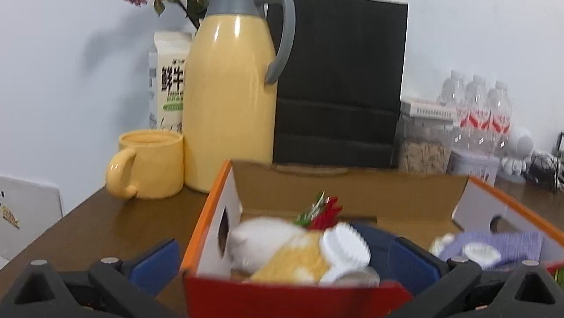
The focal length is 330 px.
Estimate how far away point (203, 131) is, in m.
0.44
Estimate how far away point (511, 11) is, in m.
0.60
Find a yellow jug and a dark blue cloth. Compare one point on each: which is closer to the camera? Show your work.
Yellow jug: at (230, 103), depth: about 42.8 cm
Dark blue cloth: at (379, 240), depth: about 28.5 cm
Comparison: 28.5 < 42.8
Answer: dark blue cloth
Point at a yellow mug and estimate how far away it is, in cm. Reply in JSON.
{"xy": [151, 165], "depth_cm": 40.8}
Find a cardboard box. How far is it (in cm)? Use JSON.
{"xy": [287, 301], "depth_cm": 16.8}
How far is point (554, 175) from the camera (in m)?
0.61
